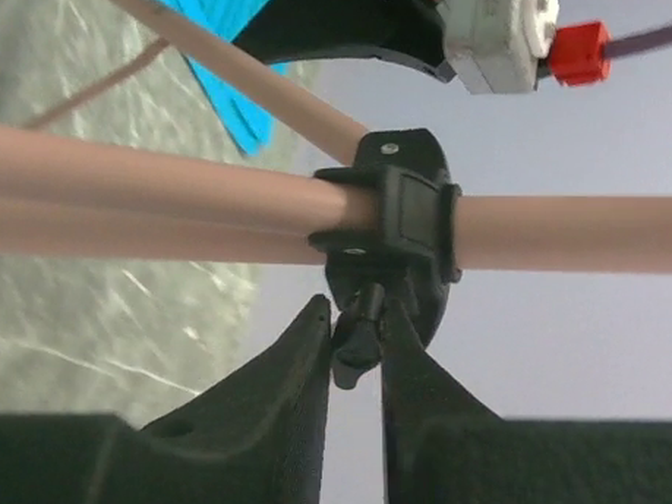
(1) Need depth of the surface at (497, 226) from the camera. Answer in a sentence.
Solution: The picture puts the surface at (497, 226) at a depth of 15.0 centimetres.
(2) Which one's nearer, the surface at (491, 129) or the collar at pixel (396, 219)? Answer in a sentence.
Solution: Looking at the surface at (491, 129) and the collar at pixel (396, 219), what sits nearer the lens is the collar at pixel (396, 219).
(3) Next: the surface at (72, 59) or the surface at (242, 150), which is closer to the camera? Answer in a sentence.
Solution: Between the surface at (72, 59) and the surface at (242, 150), the one that comes first in depth is the surface at (72, 59).
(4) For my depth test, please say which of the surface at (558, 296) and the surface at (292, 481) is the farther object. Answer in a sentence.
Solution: Depth comparison of the surface at (558, 296) and the surface at (292, 481): the farther is the surface at (558, 296).
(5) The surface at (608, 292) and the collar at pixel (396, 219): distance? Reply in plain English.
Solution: Straight-line distance, the surface at (608, 292) to the collar at pixel (396, 219): 49.8 centimetres.
